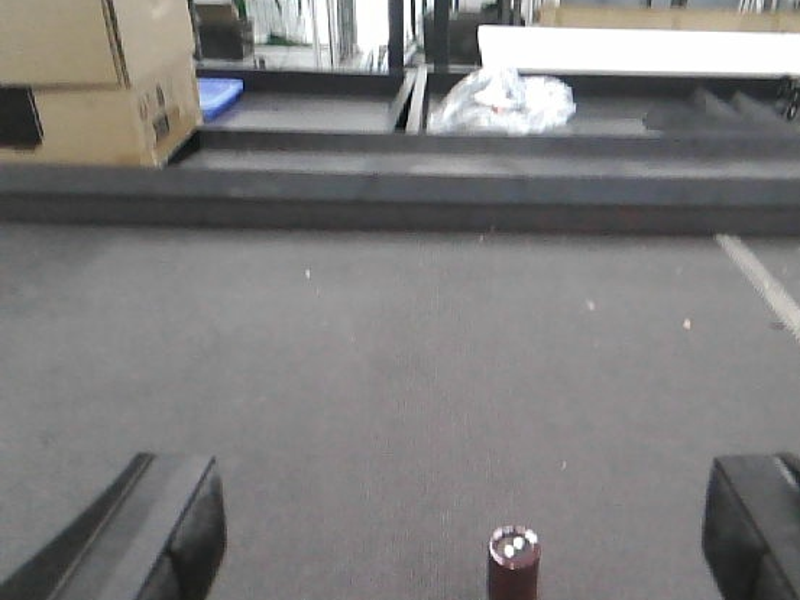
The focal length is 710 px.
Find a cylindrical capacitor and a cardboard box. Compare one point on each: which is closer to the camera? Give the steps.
Cylindrical capacitor: at (512, 545), depth ≈ 41.9 cm
Cardboard box: at (65, 35), depth ≈ 77.6 cm
Compare the depths: 41.9 < 77.6
Closer to the camera: cylindrical capacitor
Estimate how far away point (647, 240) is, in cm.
86.2
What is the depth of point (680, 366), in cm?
63.9
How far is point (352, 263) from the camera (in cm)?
79.7
